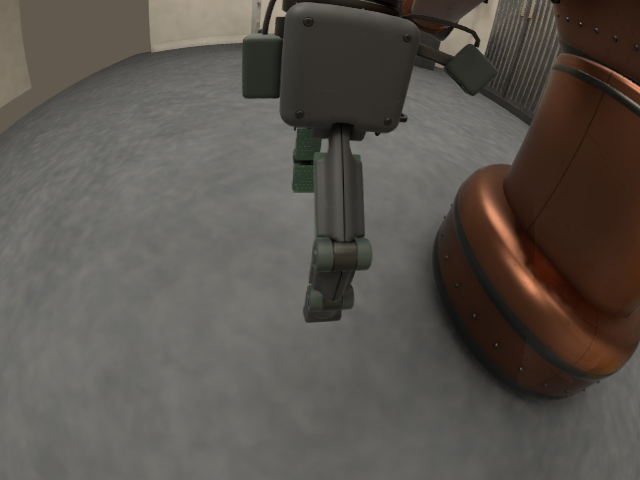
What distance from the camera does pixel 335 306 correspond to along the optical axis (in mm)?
153

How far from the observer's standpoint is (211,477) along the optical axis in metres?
0.235

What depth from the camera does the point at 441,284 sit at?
0.443 m

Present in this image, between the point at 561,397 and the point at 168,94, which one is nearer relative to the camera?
the point at 561,397

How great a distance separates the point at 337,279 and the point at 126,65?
373.5 centimetres

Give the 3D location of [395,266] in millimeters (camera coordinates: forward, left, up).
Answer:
(519, -148, -52)

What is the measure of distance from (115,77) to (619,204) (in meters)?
3.094

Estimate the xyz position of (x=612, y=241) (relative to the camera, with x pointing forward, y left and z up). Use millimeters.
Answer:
(195, -355, -2)

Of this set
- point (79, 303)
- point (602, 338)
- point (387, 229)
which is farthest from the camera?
point (387, 229)

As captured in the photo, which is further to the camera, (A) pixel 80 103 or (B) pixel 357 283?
(A) pixel 80 103

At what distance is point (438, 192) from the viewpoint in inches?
28.79

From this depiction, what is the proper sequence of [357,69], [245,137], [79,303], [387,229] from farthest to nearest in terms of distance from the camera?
1. [245,137]
2. [387,229]
3. [79,303]
4. [357,69]

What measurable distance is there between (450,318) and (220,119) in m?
0.998

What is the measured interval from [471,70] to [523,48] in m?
3.003

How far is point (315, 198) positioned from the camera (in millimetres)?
130

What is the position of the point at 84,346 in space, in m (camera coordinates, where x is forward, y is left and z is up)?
(0.314, 0.396, -0.179)

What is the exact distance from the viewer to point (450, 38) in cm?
324.4

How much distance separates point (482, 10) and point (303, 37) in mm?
5171

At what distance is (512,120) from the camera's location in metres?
1.800

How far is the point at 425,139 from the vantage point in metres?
1.008

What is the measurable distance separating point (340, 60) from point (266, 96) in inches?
2.06

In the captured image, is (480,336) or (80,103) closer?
(480,336)

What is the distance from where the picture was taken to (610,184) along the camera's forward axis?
0.182 metres
